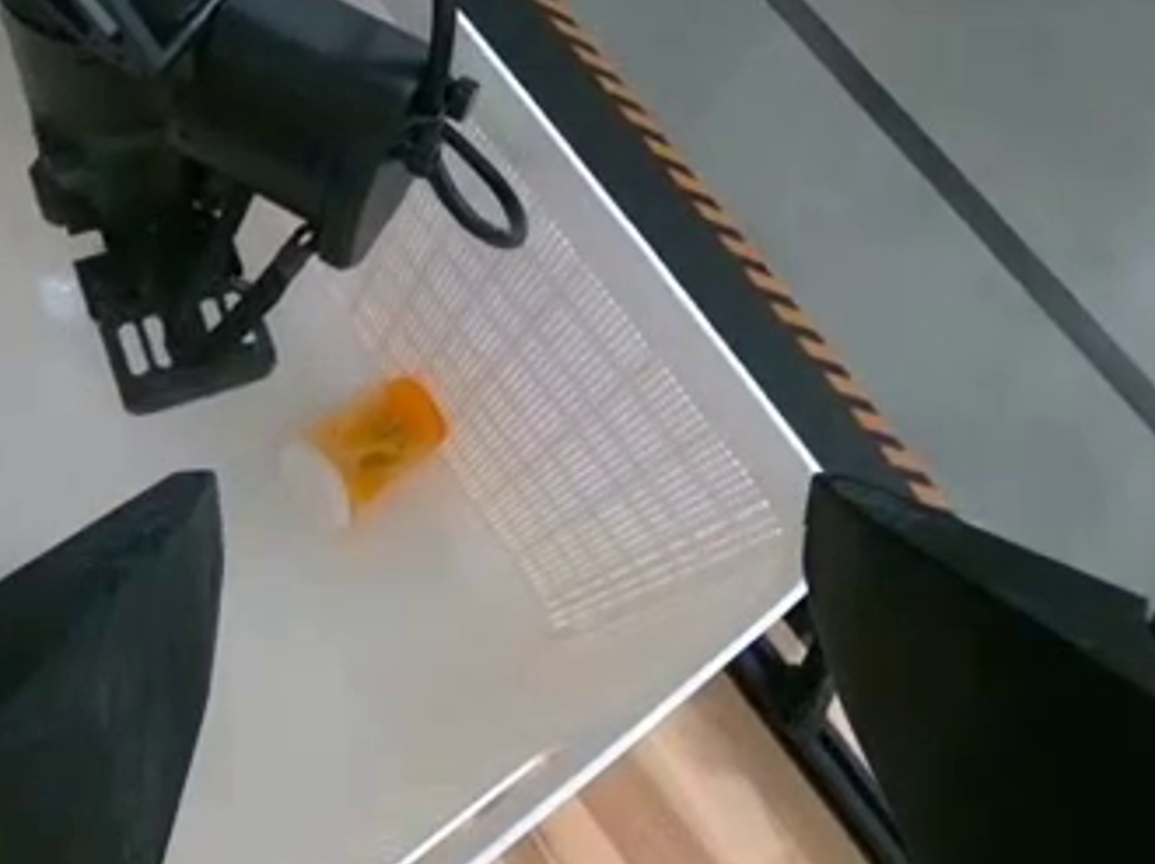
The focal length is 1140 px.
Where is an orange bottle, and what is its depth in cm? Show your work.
Position in the image: (386, 445)
Endpoints: (337, 470), (439, 402)
Apparent size = √((439 - 337)² + (470 - 402)²) = 123 px
Physical size ≈ 6.0 cm
Distance from the camera = focal length × physical size / apparent size = 1140 × 6.0 / 123 = 55.6 cm
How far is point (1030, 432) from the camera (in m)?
1.75
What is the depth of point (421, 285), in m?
0.51
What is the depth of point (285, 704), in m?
0.49
